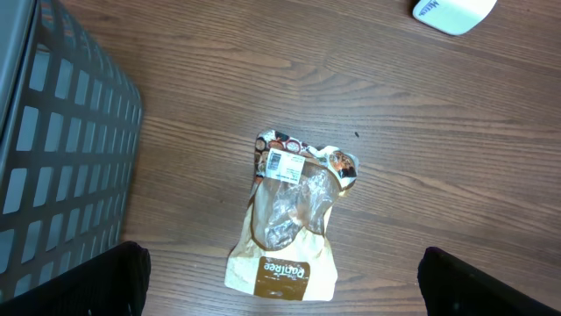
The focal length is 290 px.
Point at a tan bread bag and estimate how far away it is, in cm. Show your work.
Pixel: (281, 266)
Endpoints: (275, 298), (311, 147)
Span in the image = sqrt((311 - 275)^2 + (298 - 147)^2) = 155 px
True span ≈ 21.0 cm
Distance = focal length * true span / span in the image = 290 * 21.0 / 155 = 39.3 cm
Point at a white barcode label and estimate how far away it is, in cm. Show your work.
Pixel: (285, 162)
Endpoints: (267, 162), (300, 170)
Span in the image = sqrt((300 - 267)^2 + (170 - 162)^2) = 34 px
True span ≈ 4.6 cm
Distance = focal length * true span / span in the image = 290 * 4.6 / 34 = 39.2 cm
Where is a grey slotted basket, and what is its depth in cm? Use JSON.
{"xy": [71, 104], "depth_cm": 20.6}
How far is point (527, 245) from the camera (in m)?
0.443
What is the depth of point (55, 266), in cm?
22.0
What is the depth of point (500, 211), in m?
0.439
